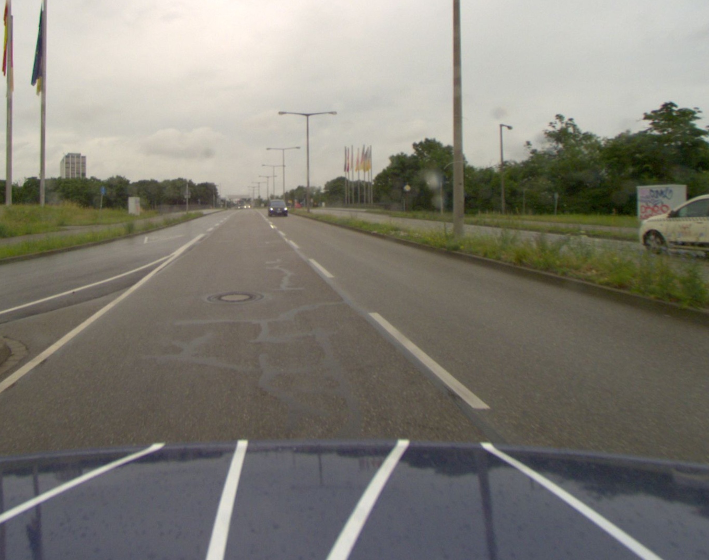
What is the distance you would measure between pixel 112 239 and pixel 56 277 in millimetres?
10407

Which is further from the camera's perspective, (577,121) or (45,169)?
(577,121)

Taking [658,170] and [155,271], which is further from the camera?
[658,170]

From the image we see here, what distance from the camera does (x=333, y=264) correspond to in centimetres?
1273

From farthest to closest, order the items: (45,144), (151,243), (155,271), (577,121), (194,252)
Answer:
(577,121) > (45,144) > (151,243) > (194,252) > (155,271)

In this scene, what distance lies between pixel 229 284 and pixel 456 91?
8.60 meters

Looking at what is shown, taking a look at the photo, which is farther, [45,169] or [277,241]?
[45,169]

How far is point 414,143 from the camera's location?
66.1m

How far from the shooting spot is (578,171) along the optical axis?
55.2 m

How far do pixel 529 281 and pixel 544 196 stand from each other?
47.9 metres

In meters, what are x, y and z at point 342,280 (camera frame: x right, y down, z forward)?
(-0.36, 0.00, 10.29)

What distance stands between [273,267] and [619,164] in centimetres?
4259

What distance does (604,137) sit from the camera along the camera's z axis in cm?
5467

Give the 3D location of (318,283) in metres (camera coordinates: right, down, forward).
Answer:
(-0.81, 0.08, 9.72)

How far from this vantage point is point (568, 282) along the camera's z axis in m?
8.95

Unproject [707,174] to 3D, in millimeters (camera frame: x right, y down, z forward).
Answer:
(29763, -9842, 49213)

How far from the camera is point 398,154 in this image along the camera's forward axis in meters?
69.8

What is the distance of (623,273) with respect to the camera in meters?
8.27

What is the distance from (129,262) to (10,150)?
1166 inches

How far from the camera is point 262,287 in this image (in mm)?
9404

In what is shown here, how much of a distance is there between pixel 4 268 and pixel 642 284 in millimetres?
15322

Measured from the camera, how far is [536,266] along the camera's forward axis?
10296 mm

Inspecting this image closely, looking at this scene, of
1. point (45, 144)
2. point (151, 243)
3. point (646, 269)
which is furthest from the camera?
point (45, 144)
